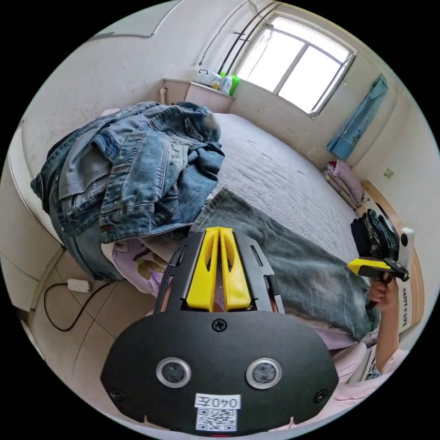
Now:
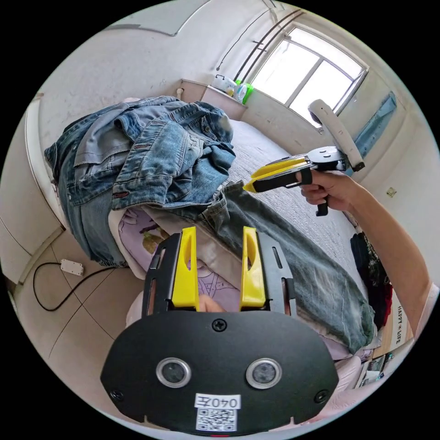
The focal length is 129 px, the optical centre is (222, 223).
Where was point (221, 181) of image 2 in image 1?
[209, 190]
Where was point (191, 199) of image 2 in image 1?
[179, 217]
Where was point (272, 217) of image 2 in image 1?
[266, 223]
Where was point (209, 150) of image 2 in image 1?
[195, 155]
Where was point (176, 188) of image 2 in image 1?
[162, 208]
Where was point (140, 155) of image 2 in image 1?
[119, 180]
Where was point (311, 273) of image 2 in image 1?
[310, 277]
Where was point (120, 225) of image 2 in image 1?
[113, 254]
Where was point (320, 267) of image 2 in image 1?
[320, 267]
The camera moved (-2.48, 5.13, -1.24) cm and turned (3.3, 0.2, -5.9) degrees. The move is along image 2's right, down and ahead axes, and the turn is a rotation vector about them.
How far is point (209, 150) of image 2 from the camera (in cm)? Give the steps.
Match in image 1: (195, 155)
Lens distortion: too large to triangulate
Depth ≈ 44.7 cm
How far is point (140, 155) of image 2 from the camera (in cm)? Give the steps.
Match in image 1: (119, 180)
Lens distortion: too large to triangulate
Depth ≈ 23.1 cm
